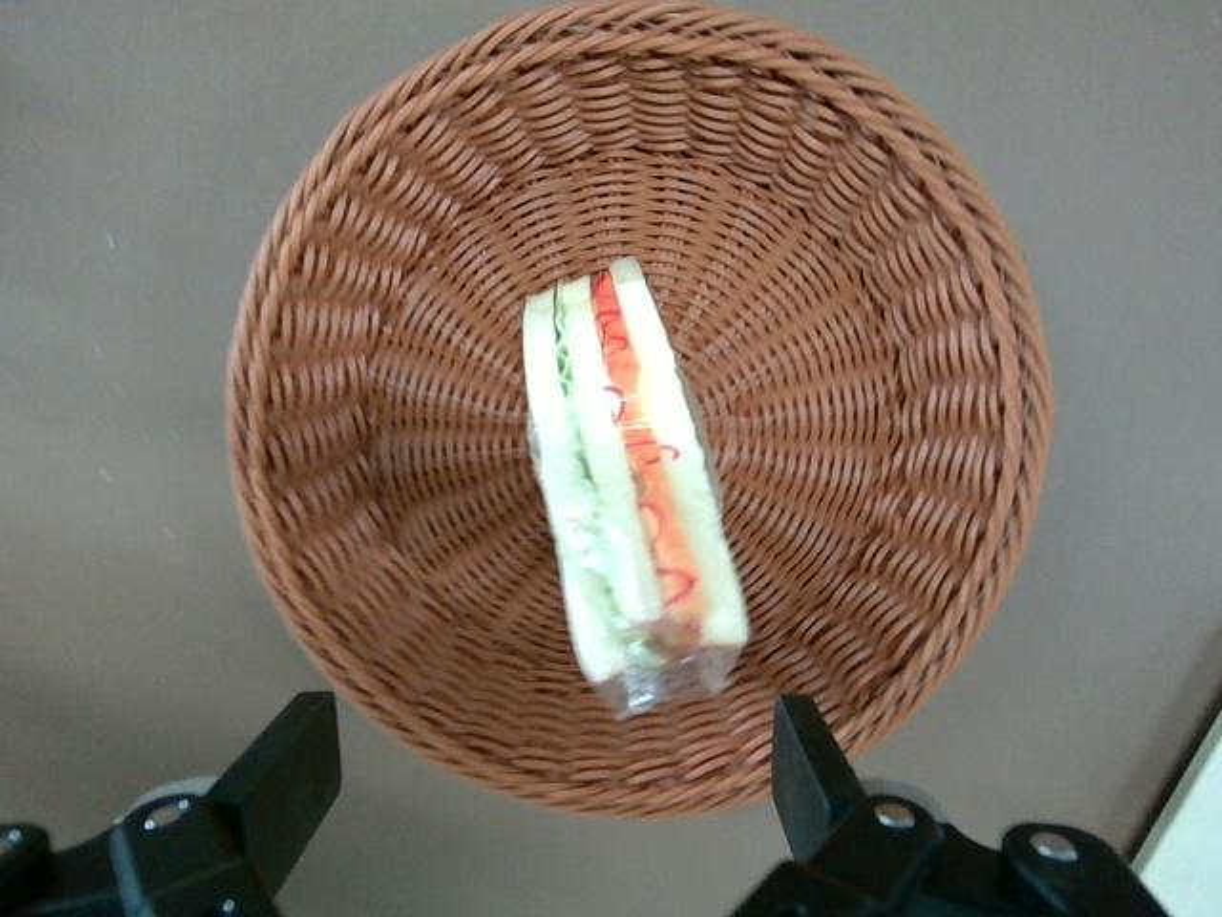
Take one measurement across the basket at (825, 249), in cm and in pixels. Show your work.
True size ≈ 29.3 cm
Edge pixels: (228, 409), (1049, 409)
Size in the image = 1049 - 228 = 821 px
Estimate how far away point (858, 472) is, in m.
0.31
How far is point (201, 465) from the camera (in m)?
0.32
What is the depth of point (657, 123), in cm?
28.0
